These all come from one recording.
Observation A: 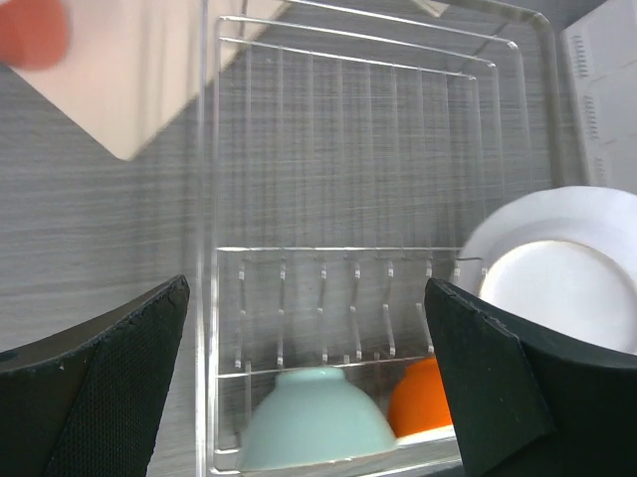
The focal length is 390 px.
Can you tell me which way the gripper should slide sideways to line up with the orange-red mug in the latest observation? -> right
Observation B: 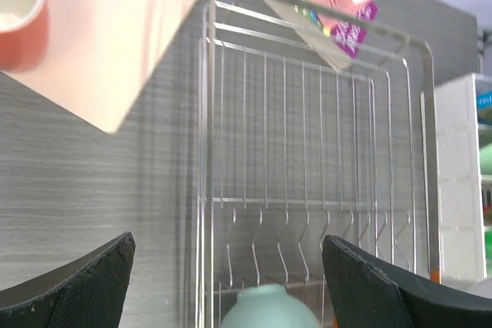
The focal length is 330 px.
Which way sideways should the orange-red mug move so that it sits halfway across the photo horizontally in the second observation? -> right
